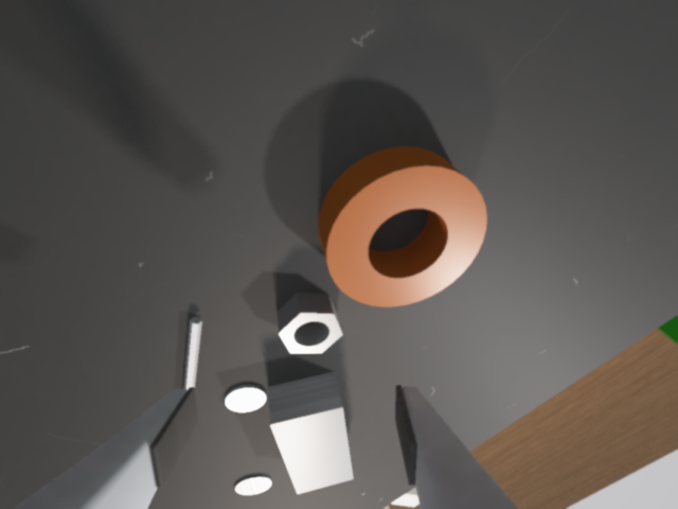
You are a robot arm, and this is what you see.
Query: Please compare the spot at pixel (x=418, y=91) and the coin at (x=245, y=398) and say which is nearer to the camera.
Result: It looks like the spot at pixel (x=418, y=91) is nearer.
Query: Who's farther from the camera here, the block at (x=310, y=432) or the spot at pixel (x=550, y=93)?
Result: I think the block at (x=310, y=432).
Query: Depth comparison between the spot at pixel (x=219, y=463) and the spot at pixel (x=511, y=206): which is farther?
Result: The spot at pixel (x=219, y=463) is more distant.
